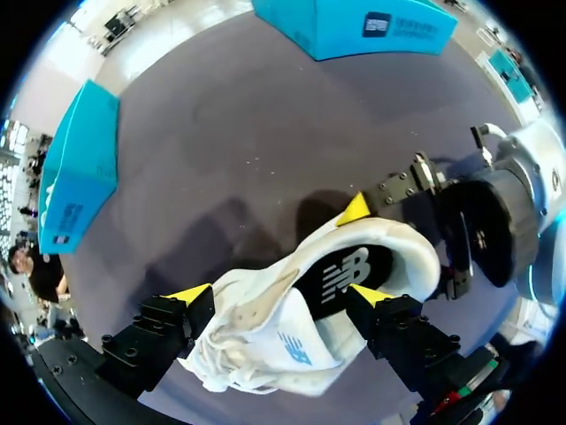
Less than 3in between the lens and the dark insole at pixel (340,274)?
No
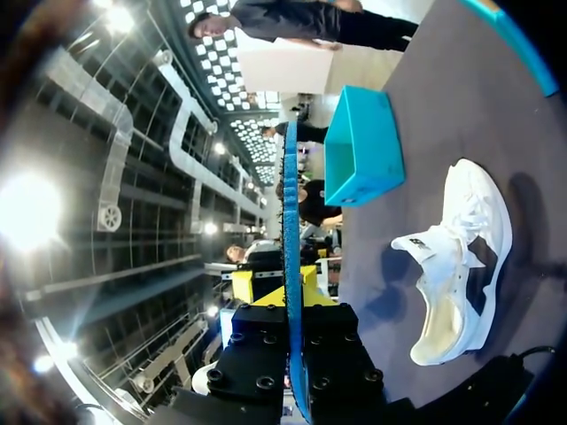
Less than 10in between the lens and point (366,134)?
No
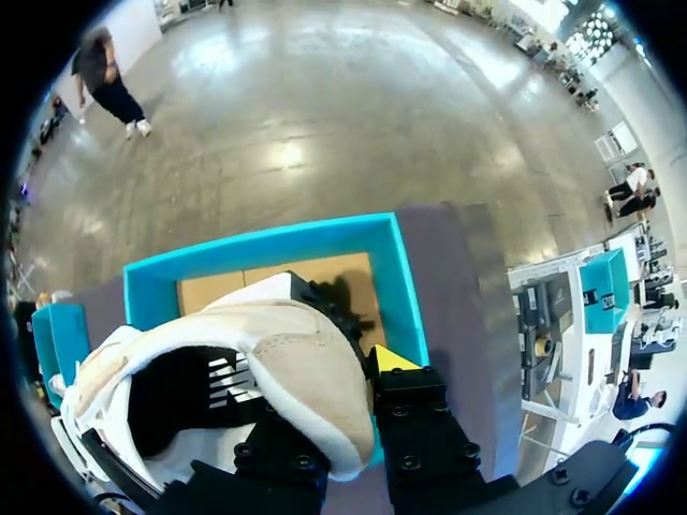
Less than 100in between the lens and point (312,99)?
Yes
